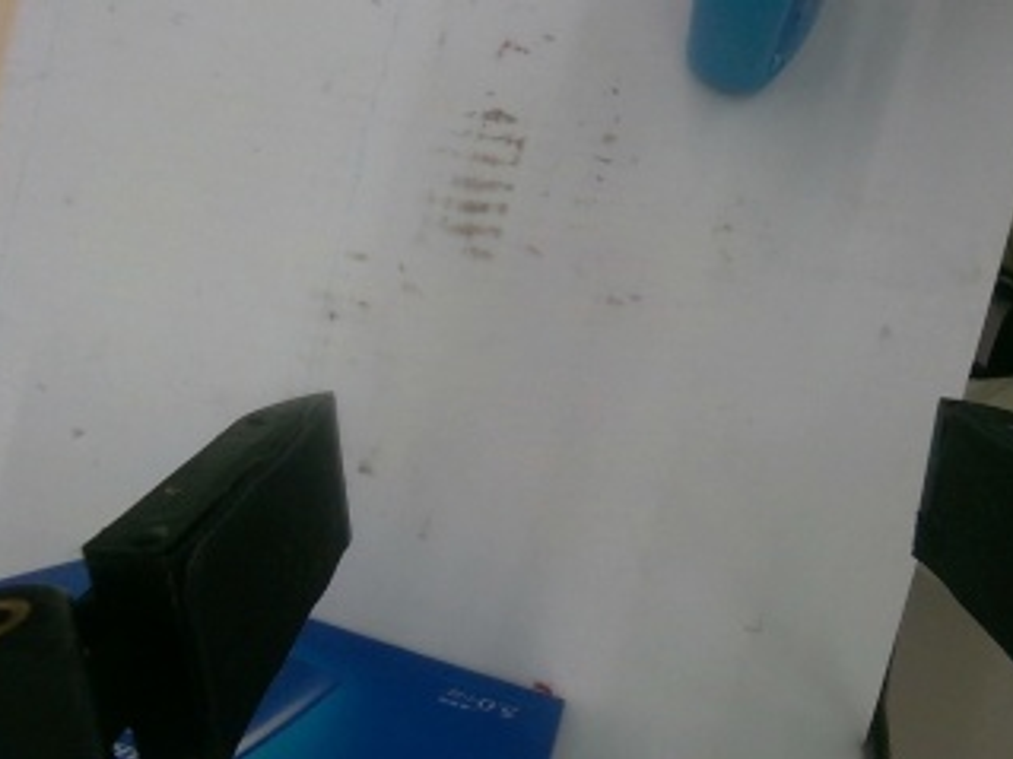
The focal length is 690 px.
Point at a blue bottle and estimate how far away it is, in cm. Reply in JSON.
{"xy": [766, 36], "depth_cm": 26.7}
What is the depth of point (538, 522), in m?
0.324
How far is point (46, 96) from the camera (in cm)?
36.0
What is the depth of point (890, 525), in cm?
30.4
